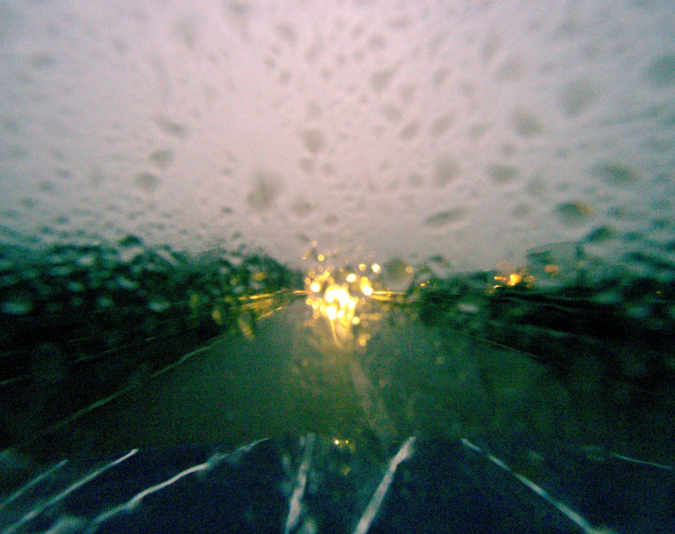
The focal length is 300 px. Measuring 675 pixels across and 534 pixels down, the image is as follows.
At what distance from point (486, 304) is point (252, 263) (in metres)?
33.5

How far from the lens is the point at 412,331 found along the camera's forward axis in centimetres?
1082

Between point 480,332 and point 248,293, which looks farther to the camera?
point 248,293

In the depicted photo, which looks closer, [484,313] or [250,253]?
[484,313]

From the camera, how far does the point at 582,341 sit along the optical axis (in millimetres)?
6389

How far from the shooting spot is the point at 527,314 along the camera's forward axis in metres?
9.34

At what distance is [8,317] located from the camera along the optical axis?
5894 cm

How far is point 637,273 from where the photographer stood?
2050 cm

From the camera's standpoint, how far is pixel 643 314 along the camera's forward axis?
5.44 metres

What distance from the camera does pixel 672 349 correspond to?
15.8ft

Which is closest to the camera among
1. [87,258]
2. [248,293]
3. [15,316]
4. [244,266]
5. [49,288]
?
[248,293]

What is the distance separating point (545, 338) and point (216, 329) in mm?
10891

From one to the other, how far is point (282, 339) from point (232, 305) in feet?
19.0

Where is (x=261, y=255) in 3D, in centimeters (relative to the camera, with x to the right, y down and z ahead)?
(-1045, -155, 3934)

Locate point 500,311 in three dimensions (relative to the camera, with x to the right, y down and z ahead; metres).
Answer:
(5.48, 1.55, 10.57)

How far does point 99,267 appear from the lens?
74.2m

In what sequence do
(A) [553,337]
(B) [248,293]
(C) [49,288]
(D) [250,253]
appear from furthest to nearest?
(C) [49,288], (D) [250,253], (B) [248,293], (A) [553,337]

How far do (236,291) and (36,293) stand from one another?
76.9 m

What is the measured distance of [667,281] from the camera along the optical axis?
40772 mm

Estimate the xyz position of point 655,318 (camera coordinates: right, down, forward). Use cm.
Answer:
(516, 87, 530)

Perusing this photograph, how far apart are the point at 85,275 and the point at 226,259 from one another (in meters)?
72.0

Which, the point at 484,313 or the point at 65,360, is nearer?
the point at 65,360

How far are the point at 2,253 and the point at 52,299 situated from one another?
13.2 metres
